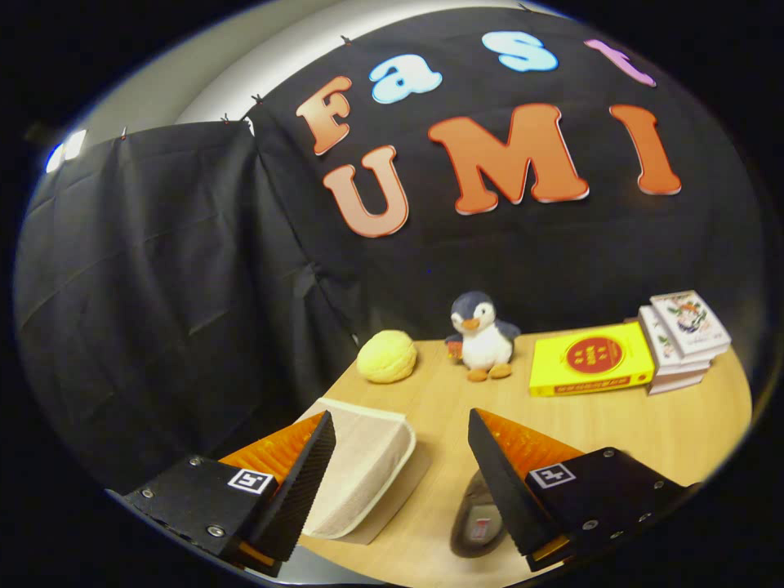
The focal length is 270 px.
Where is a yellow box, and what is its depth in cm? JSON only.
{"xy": [594, 360], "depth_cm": 44.4}
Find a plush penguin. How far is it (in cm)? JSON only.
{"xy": [486, 336], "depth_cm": 58.4}
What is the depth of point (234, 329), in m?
0.807
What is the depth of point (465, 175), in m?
0.629
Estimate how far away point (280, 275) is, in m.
0.993
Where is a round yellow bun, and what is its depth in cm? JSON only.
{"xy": [388, 352], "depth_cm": 66.3}
